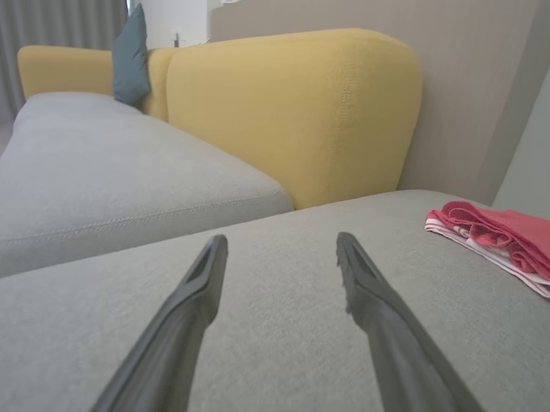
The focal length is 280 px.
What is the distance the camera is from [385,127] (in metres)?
0.63

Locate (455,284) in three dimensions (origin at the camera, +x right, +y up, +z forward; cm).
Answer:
(17.6, -7.6, 26.3)

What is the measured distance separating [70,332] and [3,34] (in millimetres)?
3594

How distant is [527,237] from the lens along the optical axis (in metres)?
0.30

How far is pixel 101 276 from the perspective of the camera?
0.818 feet

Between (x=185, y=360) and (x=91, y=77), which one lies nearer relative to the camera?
(x=185, y=360)

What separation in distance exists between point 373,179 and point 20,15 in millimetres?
3505

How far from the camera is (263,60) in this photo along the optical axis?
735mm

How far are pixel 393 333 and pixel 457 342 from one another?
188 mm

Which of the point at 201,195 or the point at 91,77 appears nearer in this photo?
the point at 201,195

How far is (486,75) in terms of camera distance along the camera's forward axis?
605mm

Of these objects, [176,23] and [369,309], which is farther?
[176,23]

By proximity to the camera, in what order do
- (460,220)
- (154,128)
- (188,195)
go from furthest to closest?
1. (154,128)
2. (188,195)
3. (460,220)

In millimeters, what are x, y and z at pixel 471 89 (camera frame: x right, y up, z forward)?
(452, 269, 632)

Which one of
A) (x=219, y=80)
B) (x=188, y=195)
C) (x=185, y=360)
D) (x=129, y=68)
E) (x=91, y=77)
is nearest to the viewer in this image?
(x=185, y=360)

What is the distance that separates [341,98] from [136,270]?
1.605 ft

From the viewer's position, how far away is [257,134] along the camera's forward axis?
78.0cm

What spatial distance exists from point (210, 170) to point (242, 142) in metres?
0.27

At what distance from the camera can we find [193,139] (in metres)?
0.94

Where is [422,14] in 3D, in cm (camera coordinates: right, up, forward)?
(36.8, 47.9, 69.3)

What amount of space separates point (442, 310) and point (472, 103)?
608 mm

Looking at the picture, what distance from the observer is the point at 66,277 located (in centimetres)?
24.6

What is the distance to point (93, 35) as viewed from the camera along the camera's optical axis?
2.84m
